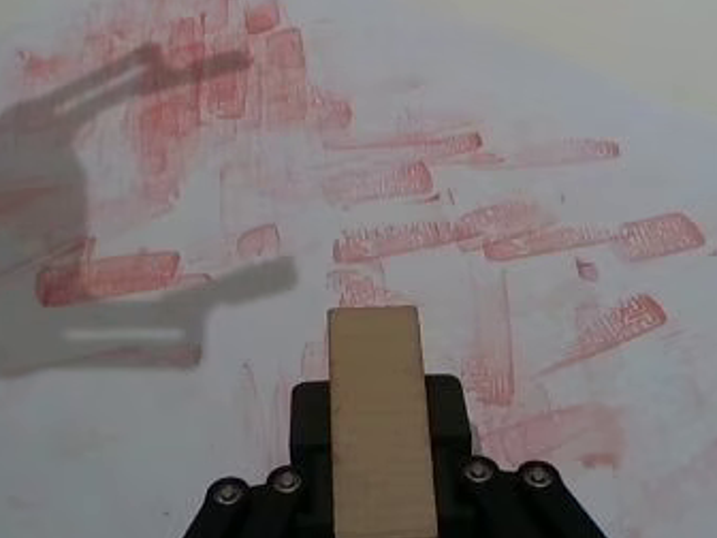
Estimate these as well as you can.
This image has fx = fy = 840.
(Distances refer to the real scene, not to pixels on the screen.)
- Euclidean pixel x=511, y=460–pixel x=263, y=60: 0.15 m
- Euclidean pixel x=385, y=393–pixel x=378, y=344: 0.01 m
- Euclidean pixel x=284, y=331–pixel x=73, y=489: 0.06 m
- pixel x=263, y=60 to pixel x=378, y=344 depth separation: 0.10 m
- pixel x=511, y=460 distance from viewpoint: 0.20 m
